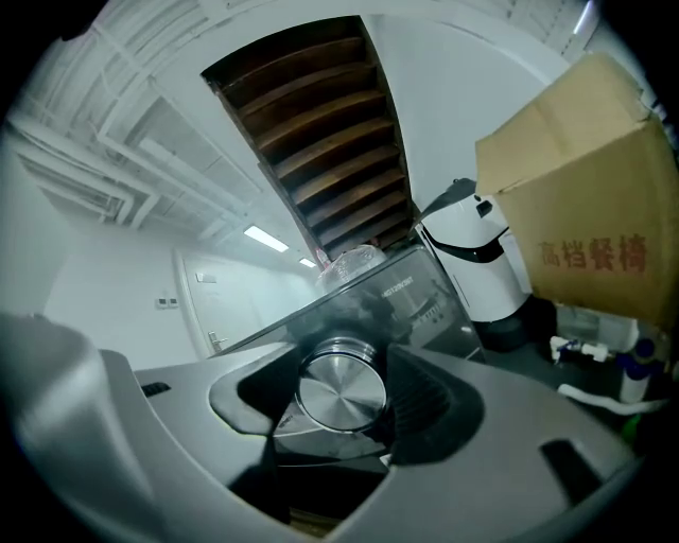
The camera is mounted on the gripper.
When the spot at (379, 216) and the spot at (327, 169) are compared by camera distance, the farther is the spot at (379, 216).
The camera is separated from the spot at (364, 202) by one hundred sixty-seven centimetres.
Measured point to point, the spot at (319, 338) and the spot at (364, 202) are one hundred seventy-five centimetres apart.
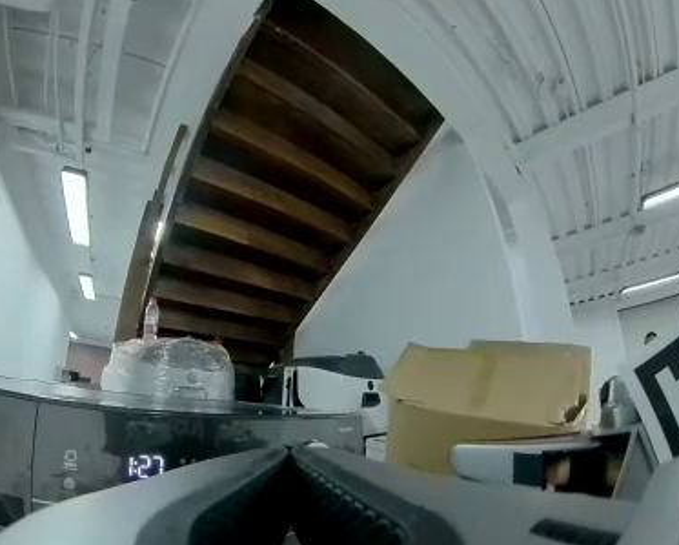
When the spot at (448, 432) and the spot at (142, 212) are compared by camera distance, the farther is the spot at (142, 212).
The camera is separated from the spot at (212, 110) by one hundred fifteen centimetres.
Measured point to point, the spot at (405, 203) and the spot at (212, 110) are one hundred thirty-two centimetres apart.
